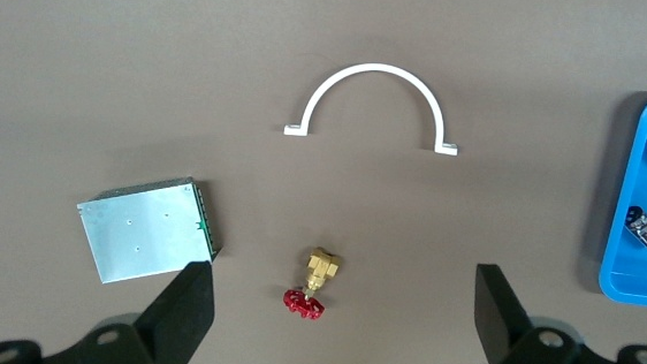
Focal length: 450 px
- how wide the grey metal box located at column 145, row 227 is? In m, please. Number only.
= 0.135
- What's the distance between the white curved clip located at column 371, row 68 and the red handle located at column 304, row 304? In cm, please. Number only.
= 28.9
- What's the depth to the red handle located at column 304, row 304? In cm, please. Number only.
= 52.7
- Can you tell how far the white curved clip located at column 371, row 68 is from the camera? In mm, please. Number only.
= 493
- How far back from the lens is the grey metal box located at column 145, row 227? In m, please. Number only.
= 0.497
